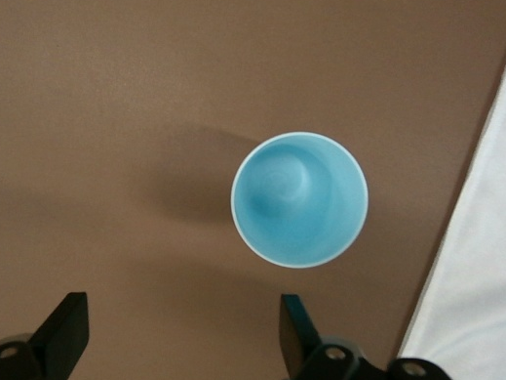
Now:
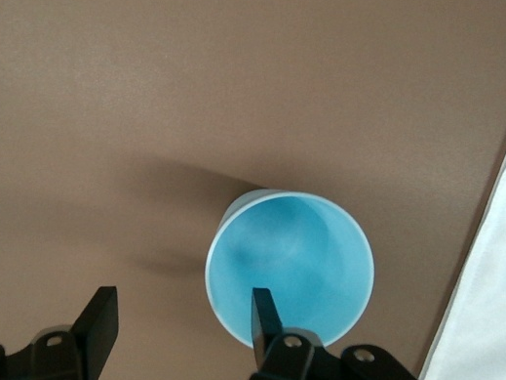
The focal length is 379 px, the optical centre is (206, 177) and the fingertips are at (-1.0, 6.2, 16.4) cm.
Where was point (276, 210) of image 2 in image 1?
[285, 158]
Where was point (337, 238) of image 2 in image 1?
[339, 182]
